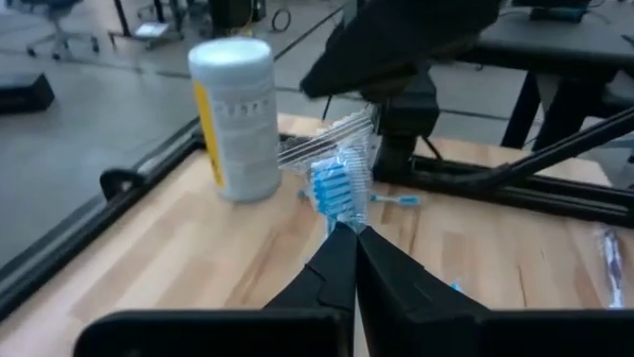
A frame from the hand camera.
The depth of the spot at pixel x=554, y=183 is 53.0 cm.
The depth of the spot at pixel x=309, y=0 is 551.5 cm.
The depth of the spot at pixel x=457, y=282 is 41.1 cm.
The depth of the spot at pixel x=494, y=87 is 299.5 cm.
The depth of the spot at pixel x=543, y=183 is 53.2 cm.
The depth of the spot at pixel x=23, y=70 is 333.8 cm.
